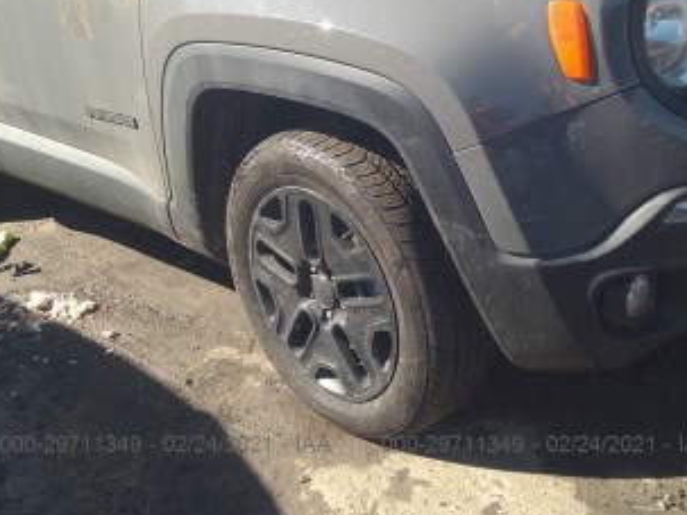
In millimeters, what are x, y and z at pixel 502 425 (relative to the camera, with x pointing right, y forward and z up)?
(432, 3096, -454)

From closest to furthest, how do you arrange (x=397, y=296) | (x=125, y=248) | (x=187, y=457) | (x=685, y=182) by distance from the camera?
(x=685, y=182) → (x=397, y=296) → (x=187, y=457) → (x=125, y=248)

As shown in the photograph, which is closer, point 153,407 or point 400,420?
point 400,420

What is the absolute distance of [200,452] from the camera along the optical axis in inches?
124

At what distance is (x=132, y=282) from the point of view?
4182 mm

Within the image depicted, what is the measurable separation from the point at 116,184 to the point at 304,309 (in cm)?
81

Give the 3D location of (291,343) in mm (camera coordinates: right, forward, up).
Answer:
(-142, 3114, -234)

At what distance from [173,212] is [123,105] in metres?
0.34

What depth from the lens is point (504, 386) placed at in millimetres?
3238

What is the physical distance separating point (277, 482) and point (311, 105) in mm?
1003

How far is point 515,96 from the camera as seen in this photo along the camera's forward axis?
2281mm

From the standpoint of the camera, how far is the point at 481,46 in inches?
90.4

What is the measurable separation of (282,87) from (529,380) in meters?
1.18

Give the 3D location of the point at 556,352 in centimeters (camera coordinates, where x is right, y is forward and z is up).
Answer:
(47, 251, -21)

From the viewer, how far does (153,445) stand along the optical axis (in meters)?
3.22

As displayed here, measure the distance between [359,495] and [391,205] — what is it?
2.61 ft

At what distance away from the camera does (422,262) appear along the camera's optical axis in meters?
2.60

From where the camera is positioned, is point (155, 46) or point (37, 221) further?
point (37, 221)

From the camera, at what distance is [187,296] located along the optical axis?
4.01 meters

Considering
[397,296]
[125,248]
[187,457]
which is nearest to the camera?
[397,296]

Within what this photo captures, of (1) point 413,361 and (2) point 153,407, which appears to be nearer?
(1) point 413,361

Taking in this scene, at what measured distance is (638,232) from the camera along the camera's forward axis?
2.28 m

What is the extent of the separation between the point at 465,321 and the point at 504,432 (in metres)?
0.52
